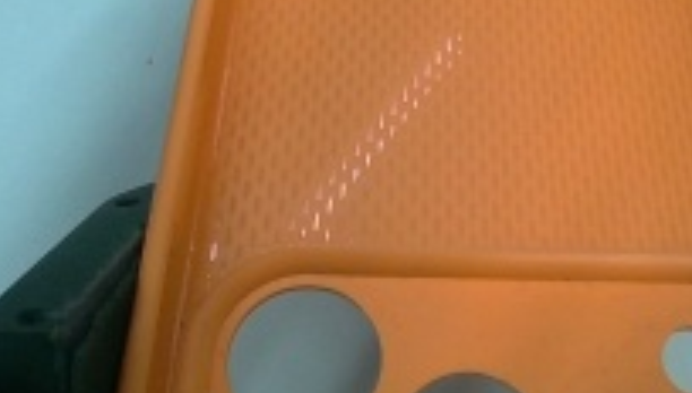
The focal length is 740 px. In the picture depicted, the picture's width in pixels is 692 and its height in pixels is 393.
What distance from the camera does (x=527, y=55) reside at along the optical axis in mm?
89

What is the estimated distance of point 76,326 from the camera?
6.6cm

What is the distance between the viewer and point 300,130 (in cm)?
8.4

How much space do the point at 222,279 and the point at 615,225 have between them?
0.042 metres

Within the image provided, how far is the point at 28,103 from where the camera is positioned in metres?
0.178

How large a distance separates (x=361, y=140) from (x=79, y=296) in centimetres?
3.3

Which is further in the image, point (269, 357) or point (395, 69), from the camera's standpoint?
point (269, 357)

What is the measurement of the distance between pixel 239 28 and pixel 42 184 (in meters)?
0.098

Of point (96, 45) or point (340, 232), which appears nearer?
point (340, 232)

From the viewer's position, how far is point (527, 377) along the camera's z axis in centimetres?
7.0

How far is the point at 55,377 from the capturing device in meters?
0.063

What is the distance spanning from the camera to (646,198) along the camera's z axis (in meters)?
0.079

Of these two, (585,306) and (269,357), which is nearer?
(585,306)

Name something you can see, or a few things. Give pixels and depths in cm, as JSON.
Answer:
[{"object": "orange case", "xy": [483, 106], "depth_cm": 8.5}]

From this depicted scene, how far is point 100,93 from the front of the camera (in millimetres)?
178

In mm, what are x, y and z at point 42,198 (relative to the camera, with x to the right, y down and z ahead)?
(-66, 0, 169)

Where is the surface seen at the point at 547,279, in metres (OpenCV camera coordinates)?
(0.021, 0.009, 0.075)

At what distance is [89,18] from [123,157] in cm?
3.9
